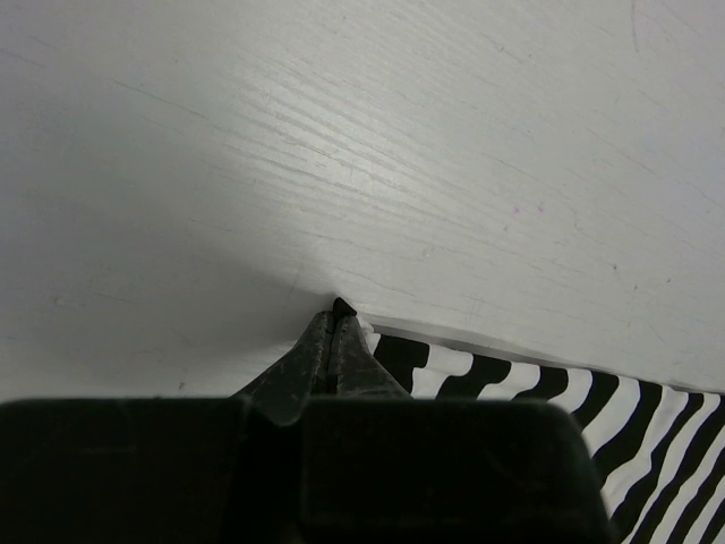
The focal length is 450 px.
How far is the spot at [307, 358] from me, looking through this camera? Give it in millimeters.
103
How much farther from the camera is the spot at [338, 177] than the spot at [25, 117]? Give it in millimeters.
30
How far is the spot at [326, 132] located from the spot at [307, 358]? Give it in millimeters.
67
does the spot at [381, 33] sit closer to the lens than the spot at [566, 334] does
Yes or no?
yes
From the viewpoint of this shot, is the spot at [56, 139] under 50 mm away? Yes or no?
no
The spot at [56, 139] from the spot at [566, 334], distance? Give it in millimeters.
196
